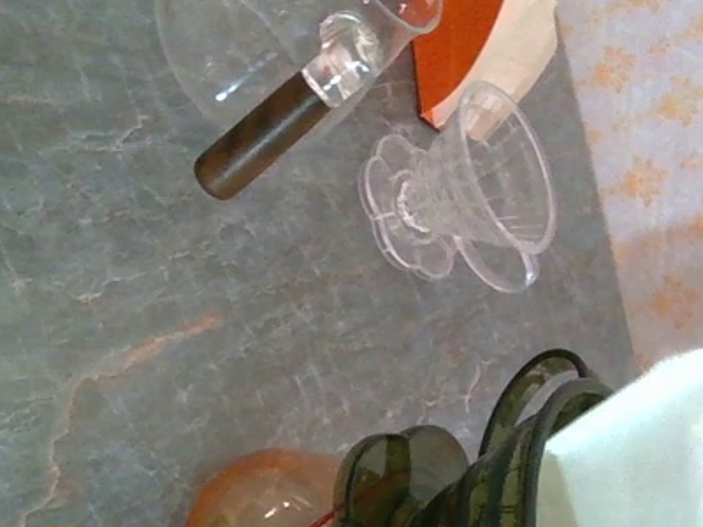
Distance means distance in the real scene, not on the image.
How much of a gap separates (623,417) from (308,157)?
27.2cm

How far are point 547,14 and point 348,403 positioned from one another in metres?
0.303

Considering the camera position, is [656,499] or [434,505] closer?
[656,499]

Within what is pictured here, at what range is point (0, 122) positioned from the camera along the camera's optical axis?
27.4cm

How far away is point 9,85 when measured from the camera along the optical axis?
28.1 cm

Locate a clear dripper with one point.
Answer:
(457, 206)

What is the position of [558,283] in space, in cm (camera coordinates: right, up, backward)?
(18.6, -1.8, -61.2)

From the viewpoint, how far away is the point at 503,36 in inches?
18.24

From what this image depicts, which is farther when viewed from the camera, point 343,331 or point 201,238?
point 343,331

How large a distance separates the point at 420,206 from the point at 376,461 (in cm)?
21.6

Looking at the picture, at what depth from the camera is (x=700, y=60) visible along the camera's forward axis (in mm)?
747

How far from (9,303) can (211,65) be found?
168mm

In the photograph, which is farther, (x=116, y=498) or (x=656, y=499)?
(x=116, y=498)

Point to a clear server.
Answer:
[255, 14]

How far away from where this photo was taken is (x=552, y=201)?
0.441 metres

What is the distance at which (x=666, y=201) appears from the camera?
0.759 m

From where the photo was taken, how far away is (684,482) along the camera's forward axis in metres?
0.161

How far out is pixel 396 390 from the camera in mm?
402

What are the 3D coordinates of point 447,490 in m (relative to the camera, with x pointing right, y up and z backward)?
(0.030, -0.071, -0.212)
